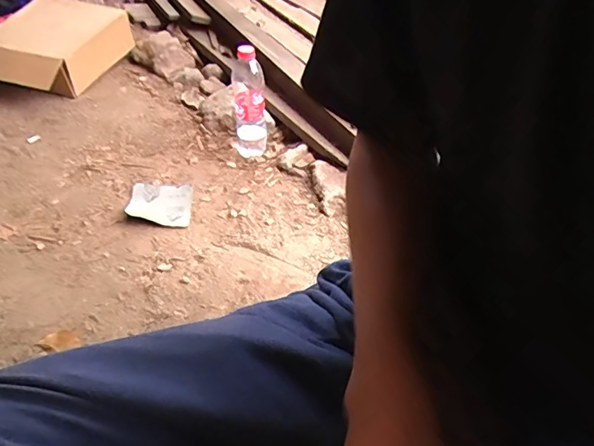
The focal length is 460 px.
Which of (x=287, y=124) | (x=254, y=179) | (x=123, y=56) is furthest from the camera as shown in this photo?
(x=123, y=56)

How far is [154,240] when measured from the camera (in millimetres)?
796

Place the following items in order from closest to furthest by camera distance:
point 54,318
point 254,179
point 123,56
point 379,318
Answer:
point 379,318 < point 54,318 < point 254,179 < point 123,56

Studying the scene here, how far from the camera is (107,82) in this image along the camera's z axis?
119.9 centimetres

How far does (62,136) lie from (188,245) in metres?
0.447

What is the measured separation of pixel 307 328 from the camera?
353 millimetres

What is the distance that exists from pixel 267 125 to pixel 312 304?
710 mm

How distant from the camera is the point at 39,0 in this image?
3.955 feet

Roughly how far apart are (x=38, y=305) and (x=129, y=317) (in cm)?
14.0

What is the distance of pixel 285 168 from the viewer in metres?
0.958

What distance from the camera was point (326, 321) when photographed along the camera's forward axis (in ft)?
1.208

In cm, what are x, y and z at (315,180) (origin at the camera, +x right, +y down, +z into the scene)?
(3.7, -8.5, 91.8)

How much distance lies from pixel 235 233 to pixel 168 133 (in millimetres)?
375

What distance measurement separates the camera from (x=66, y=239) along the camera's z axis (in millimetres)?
805

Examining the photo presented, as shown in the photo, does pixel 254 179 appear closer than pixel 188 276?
No

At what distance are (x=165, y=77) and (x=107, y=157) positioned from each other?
0.325 m

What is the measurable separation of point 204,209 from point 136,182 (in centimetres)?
15.7

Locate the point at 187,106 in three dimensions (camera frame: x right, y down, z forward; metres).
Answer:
(-0.265, -0.281, 1.125)

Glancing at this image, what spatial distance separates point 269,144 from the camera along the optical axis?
1025 millimetres

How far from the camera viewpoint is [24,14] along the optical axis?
116.5 cm

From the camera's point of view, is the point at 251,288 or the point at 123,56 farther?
the point at 123,56

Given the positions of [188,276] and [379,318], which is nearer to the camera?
[379,318]

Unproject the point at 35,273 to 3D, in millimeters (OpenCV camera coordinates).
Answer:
(-422, 82, 751)
